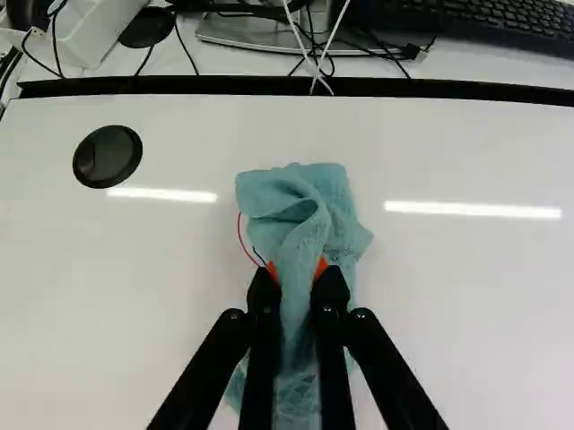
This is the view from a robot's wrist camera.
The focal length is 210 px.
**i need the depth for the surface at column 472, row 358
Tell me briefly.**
0.210 m from the camera.

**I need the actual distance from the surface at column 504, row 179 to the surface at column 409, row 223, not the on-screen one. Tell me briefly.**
About 0.138 m apart.

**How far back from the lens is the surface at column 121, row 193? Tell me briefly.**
Roughly 0.253 m.

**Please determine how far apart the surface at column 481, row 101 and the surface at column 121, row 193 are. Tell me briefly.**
Just about 0.482 m.

